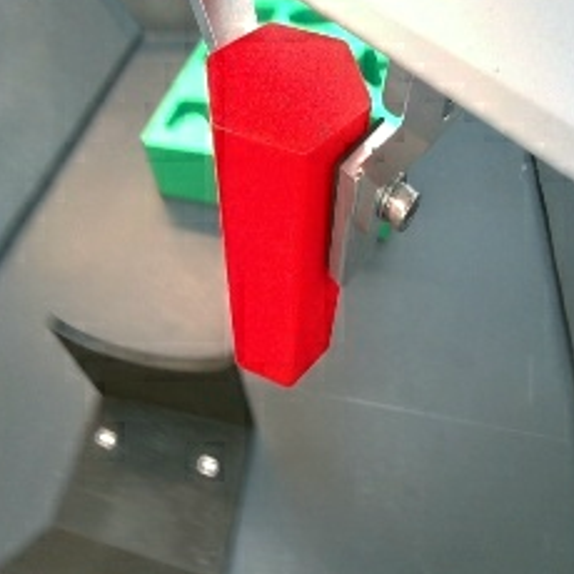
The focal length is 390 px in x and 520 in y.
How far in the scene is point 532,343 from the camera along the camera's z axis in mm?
283

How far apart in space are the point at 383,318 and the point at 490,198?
0.464 ft

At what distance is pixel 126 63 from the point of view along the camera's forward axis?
0.530 m

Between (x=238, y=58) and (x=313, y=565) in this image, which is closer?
(x=238, y=58)

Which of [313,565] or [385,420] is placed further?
[385,420]

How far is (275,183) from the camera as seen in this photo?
0.110 m

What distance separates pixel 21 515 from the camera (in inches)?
10.11

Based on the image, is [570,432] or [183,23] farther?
[183,23]

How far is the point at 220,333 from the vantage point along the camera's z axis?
1.020ft

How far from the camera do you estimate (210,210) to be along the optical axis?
0.377 metres

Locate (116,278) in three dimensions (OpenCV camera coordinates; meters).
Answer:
(-0.155, -0.006, 0.348)

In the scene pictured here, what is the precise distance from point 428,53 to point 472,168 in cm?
34.2

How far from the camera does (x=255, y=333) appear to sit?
0.510ft

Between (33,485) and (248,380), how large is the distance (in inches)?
6.24

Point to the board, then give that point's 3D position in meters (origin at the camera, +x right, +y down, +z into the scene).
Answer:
(185, 150), at (-0.091, -0.092, 0.347)

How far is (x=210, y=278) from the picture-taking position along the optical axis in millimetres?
338

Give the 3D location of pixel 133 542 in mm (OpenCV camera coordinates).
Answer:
(-94, 118, 237)

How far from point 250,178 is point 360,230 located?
0.035 metres
